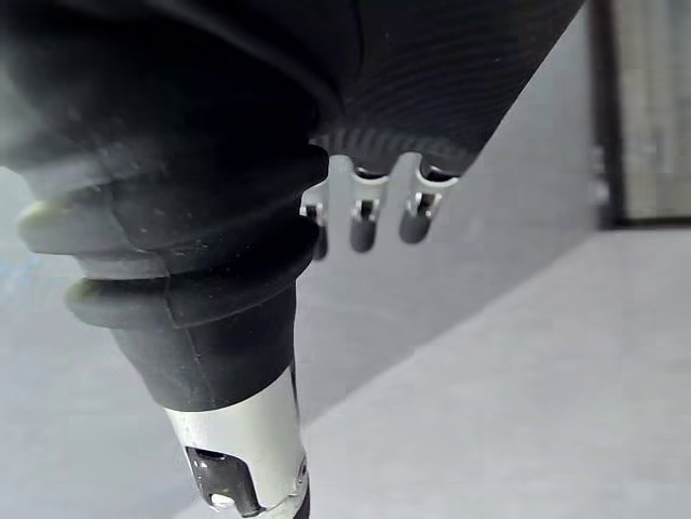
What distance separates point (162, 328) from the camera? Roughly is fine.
6 centimeters
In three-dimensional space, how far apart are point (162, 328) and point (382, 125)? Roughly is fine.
7 centimeters
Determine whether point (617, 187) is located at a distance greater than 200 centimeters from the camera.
No
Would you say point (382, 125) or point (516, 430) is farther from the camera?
Point (516, 430)
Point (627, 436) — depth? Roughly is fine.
31 centimeters
